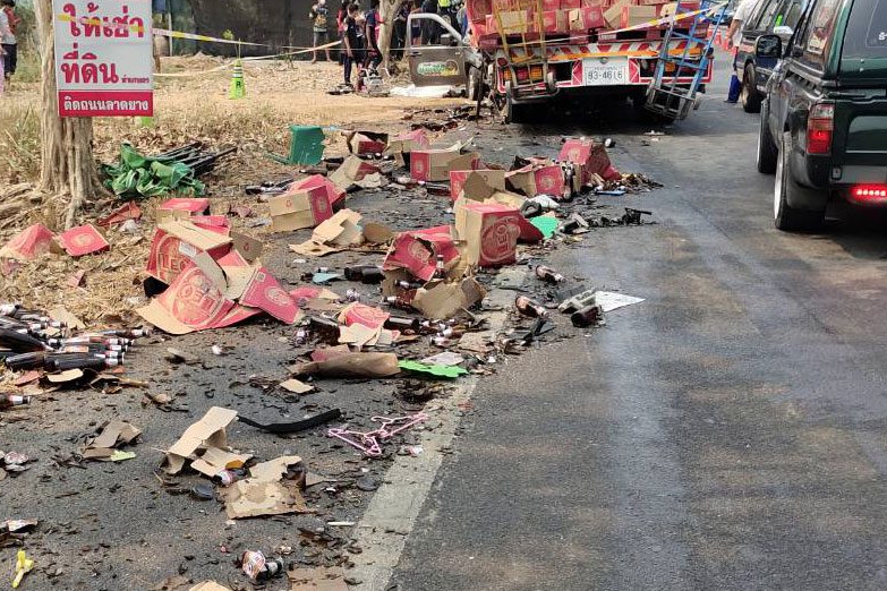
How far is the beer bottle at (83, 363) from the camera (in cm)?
529.3
